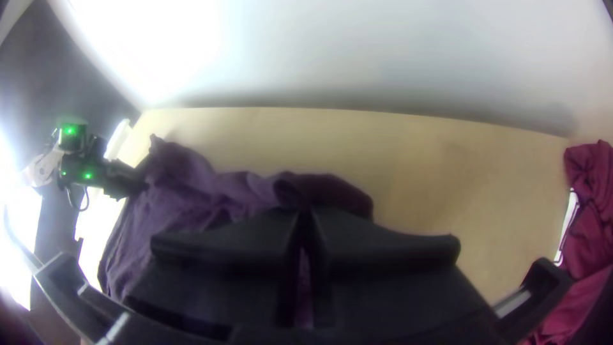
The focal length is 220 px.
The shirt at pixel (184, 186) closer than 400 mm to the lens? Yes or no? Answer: Yes
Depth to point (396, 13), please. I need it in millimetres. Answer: 235 mm
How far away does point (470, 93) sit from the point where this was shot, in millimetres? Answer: 282 mm
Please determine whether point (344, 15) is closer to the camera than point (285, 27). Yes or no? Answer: Yes
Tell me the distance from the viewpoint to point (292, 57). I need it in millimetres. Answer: 381 mm
